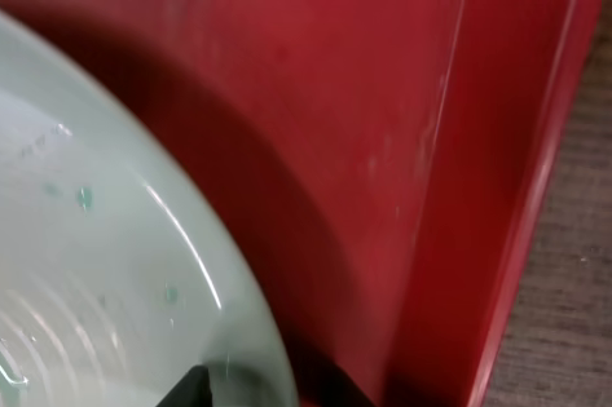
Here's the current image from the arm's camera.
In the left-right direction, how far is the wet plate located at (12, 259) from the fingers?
2.3 inches to the left.
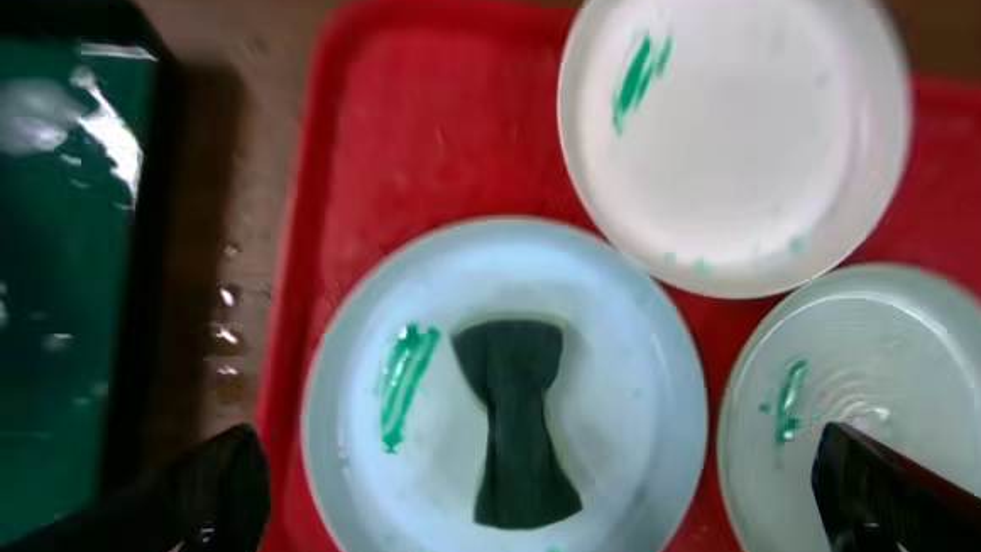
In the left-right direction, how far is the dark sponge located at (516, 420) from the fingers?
0.4 inches to the left.
